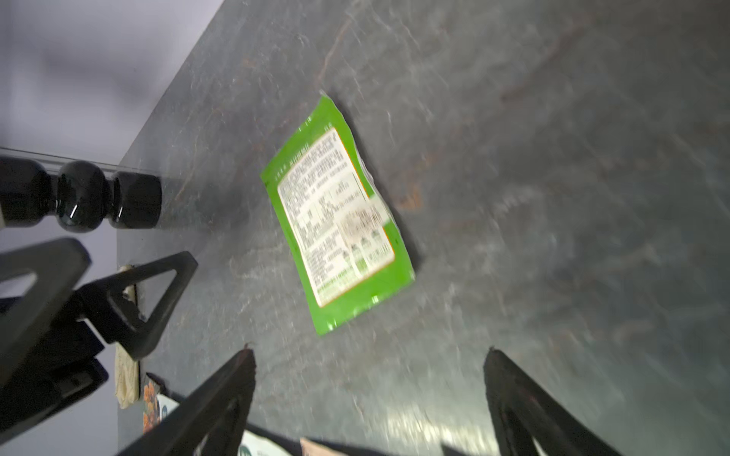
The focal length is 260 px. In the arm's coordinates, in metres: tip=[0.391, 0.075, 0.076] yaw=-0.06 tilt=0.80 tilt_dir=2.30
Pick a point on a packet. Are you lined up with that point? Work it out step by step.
Packet: pixel (335, 219)
Going straight down, the gripper lands at: (433, 324)
Error right in the picture ≈ -0.076 m
Error up in the picture ≈ 0.060 m
Picture right, in the arm's axes = (cos(yaw), sin(yaw)) = (cos(-0.06), sin(-0.06)) = (0.998, -0.060)
Picture up, in the arm's axes = (-sin(yaw), cos(yaw)) = (0.060, 0.998)
Move = error right × picture right + error up × picture up = -0.076 × (0.998, -0.060) + 0.060 × (0.060, 0.998) = (-0.072, 0.064) m
New position = tip + move = (0.391, 0.075) + (-0.072, 0.064) = (0.319, 0.139) m
Length of the move = √((-0.072)² + 0.064²) = 0.096 m
Lined up (within 0.02 m)? 0.096 ≥ 0.02, so no
